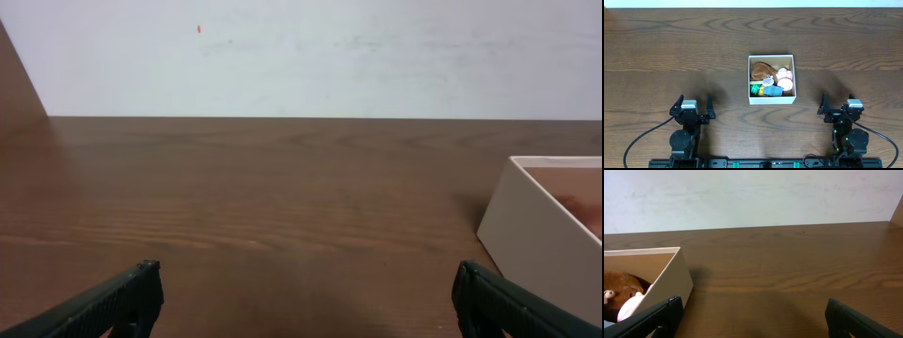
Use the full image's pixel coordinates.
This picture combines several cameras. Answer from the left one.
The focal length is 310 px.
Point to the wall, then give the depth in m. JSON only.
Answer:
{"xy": [301, 56], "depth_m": 0.562}

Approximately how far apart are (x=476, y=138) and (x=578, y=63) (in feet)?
0.758

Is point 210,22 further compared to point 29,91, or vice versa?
point 29,91

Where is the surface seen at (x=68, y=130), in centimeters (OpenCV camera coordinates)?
(-45.5, -7.7, 58.8)

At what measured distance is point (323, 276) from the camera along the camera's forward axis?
0.297m

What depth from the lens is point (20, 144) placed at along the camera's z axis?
1.761ft

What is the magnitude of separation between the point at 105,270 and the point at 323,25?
48.1 cm

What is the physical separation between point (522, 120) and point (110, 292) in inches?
28.86

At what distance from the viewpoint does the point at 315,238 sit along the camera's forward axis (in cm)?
34.3

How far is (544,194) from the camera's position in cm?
23.7

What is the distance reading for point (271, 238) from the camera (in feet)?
1.126

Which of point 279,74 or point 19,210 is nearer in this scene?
point 19,210

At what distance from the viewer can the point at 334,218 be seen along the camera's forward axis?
370mm

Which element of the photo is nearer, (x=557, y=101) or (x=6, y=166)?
(x=6, y=166)

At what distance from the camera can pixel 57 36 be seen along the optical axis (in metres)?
0.563

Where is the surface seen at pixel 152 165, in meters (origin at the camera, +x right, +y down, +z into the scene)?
(-0.234, -0.006, 0.475)

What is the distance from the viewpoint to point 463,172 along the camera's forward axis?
1.485 ft

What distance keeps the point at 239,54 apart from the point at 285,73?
92 mm
